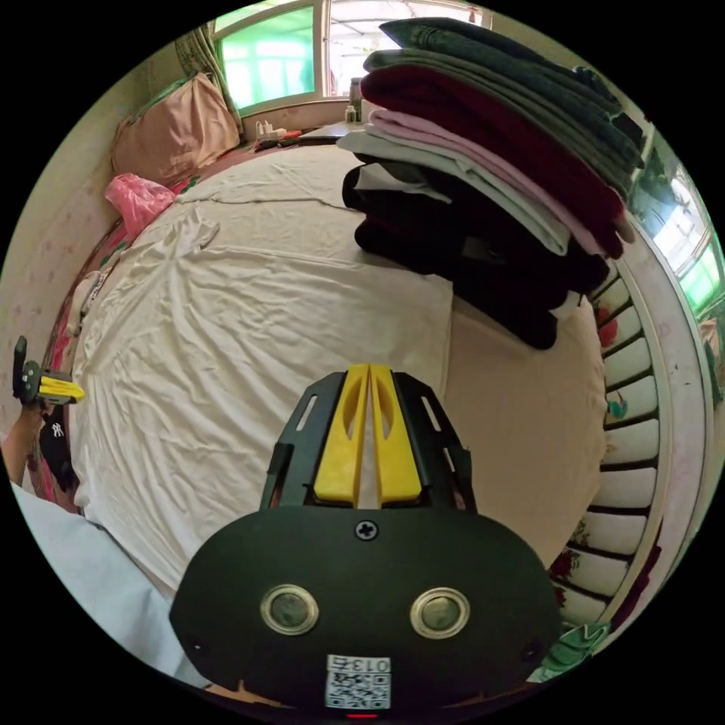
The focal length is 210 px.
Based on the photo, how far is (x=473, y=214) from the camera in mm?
182

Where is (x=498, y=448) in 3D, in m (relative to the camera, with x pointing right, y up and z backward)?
(0.160, -0.094, -0.213)

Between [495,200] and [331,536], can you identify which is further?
[495,200]

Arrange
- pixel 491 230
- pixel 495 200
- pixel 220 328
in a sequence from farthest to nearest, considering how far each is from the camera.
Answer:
pixel 220 328
pixel 491 230
pixel 495 200

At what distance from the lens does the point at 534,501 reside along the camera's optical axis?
18.8cm

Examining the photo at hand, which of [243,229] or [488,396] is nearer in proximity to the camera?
[488,396]

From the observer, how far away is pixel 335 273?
11.16 inches

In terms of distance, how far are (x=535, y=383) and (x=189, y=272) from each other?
23.64 inches

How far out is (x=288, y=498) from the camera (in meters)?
0.056

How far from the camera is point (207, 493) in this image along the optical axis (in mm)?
182

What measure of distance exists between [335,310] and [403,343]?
96mm

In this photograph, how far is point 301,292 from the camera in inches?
10.66

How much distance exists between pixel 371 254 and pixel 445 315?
14.8 cm

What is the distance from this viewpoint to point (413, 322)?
0.854ft

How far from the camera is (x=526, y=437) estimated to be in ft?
0.711

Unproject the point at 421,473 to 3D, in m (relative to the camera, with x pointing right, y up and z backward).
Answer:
(0.019, -0.034, -0.064)

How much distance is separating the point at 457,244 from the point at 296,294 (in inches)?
8.60

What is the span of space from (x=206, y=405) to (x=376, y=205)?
0.326 m

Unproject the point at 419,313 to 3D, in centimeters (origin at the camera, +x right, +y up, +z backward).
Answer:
(7.2, 7.4, -26.6)

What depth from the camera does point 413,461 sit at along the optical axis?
0.223 ft

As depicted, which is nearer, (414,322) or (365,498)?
(365,498)

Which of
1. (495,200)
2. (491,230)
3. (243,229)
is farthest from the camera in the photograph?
(243,229)

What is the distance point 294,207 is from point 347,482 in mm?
489
